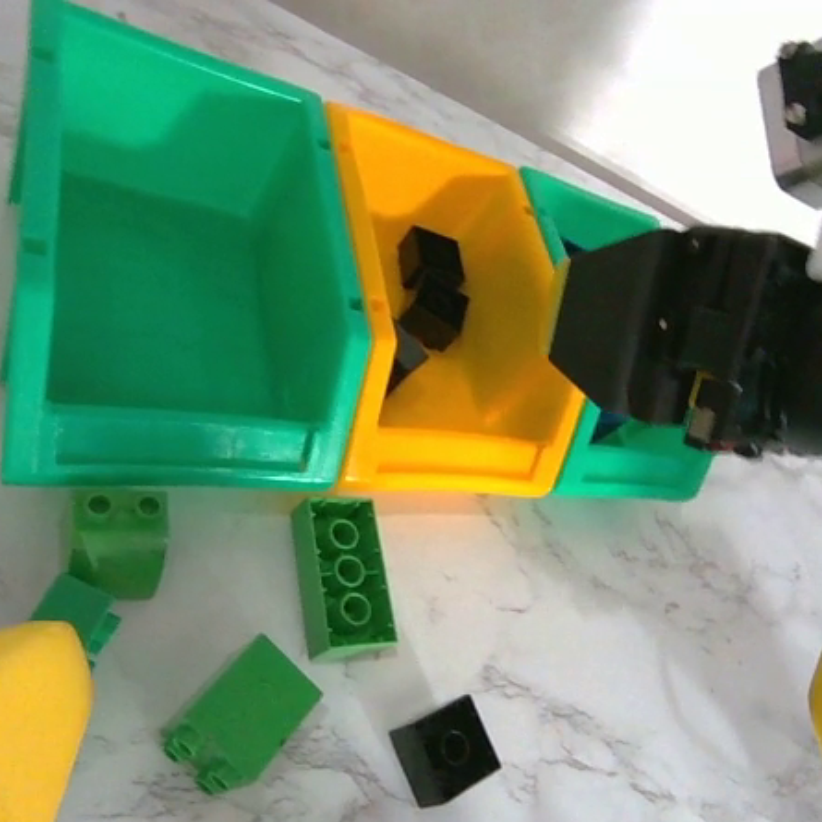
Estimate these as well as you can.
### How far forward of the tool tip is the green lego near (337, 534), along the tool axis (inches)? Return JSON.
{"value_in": 7.1}

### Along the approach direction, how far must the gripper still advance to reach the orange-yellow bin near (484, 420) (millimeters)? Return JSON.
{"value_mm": 289}

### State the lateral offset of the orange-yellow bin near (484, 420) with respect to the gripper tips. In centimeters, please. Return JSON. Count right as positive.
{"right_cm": 1.7}

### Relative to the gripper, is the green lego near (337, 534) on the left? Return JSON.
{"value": true}

